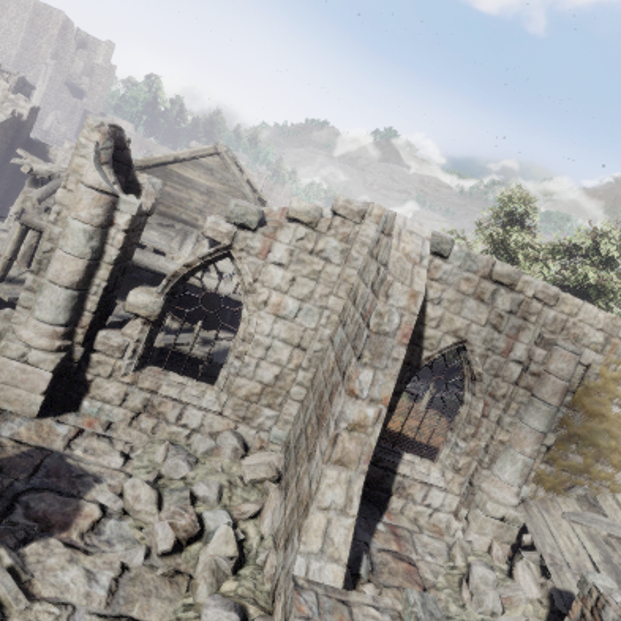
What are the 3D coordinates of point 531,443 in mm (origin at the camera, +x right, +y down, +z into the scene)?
(4830, 2860, 10868)

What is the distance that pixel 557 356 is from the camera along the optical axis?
10674 millimetres

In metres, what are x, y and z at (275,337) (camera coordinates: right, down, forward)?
(-0.67, 0.52, 10.49)

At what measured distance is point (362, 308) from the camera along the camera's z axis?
8560 mm

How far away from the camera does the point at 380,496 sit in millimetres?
11508

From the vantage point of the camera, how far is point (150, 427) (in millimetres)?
10707

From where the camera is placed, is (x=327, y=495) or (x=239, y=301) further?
(x=239, y=301)

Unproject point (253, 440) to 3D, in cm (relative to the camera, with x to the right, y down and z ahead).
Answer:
(-115, 269, 1097)

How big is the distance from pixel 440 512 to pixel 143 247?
1255cm

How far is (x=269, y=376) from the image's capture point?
10675 mm

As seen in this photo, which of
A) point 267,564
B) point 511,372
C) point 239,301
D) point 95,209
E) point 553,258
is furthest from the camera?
point 553,258

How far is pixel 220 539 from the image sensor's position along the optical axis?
7966mm

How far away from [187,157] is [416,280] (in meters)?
12.1

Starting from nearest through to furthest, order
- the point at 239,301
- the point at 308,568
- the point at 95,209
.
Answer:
1. the point at 308,568
2. the point at 95,209
3. the point at 239,301

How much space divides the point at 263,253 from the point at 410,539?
6.64m

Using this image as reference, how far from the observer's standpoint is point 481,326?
10.8 meters

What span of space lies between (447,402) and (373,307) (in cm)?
2331

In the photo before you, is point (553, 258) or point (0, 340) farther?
point (553, 258)

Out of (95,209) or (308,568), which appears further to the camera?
(95,209)

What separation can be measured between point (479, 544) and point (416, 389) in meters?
20.8

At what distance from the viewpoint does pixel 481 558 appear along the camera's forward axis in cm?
1059

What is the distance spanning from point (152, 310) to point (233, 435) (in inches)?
118

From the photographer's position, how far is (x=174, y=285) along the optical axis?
33.4ft
